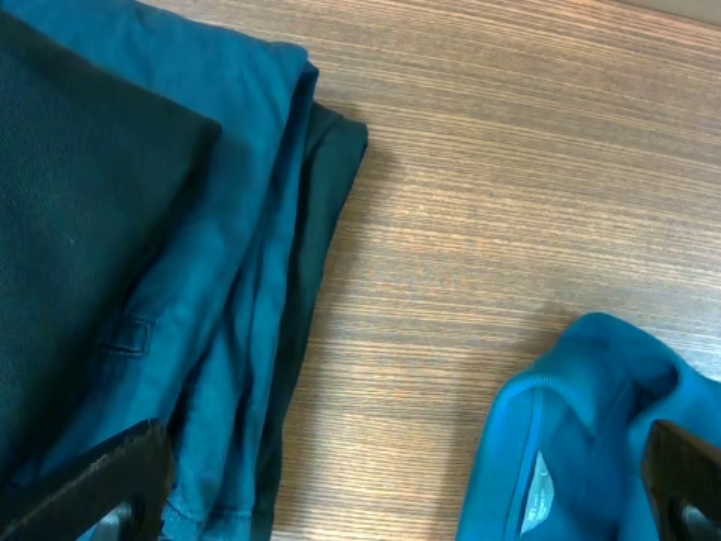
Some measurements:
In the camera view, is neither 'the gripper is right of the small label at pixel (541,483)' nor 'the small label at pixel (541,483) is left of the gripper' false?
no

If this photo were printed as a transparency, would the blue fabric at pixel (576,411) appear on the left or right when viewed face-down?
left

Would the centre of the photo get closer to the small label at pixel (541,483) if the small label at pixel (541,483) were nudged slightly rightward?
no

